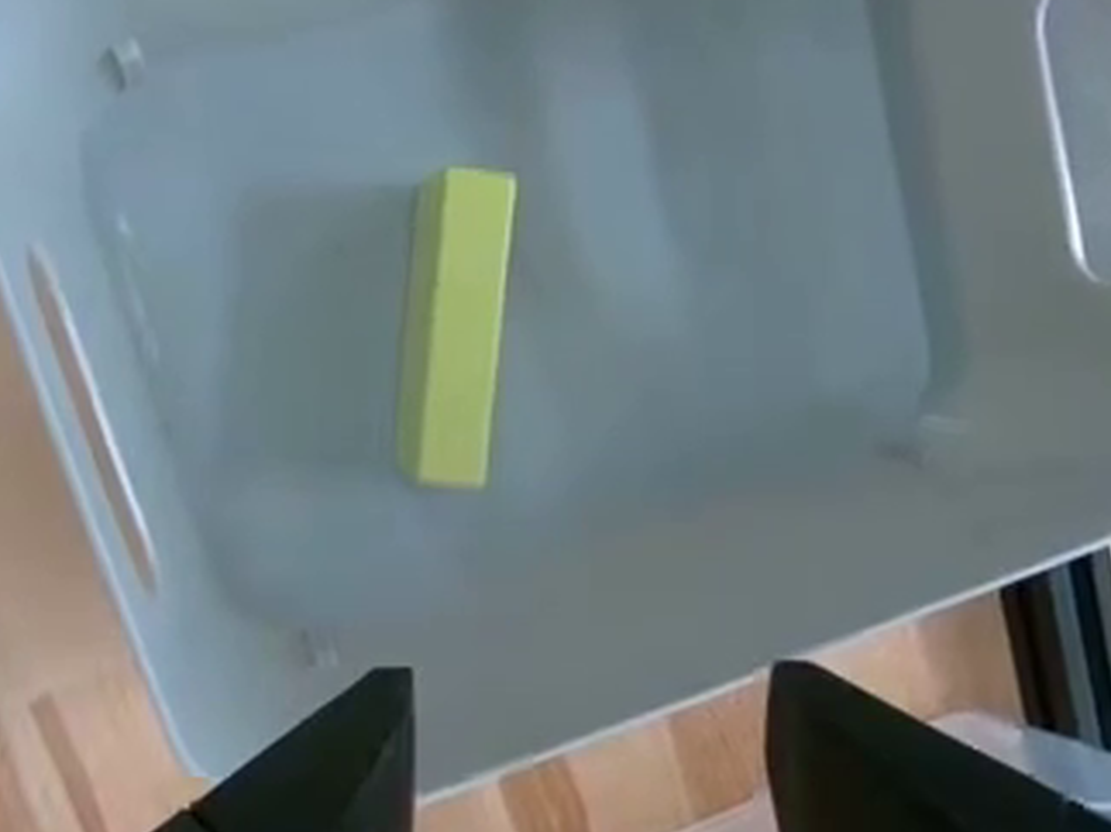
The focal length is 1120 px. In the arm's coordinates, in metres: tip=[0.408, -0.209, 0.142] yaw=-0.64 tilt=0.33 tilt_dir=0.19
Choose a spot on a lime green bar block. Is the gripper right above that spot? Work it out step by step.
Lime green bar block: pixel (466, 201)
Spot straight below the gripper: (395, 528)
Offset right in the picture ~ 0.011 m
Offset up in the picture ~ 0.068 m
Picture right, in the arm's axes = (cos(yaw), sin(yaw)) = (cos(-0.64), sin(-0.64)) = (0.802, -0.597)
Picture up, in the arm's axes = (-sin(yaw), cos(yaw)) = (0.597, 0.802)
Move = offset right * picture right + offset up * picture up = 0.011 * (0.802, -0.597) + 0.068 * (0.597, 0.802) = (0.049, 0.048) m
New position = tip + move = (0.408, -0.209) + (0.049, 0.048) = (0.457, -0.161) m
Length of the move = sqrt(0.049**2 + 0.048**2) = 0.069 m
Lined up (within 0.02 m)? 0.069 >= 0.02, so no
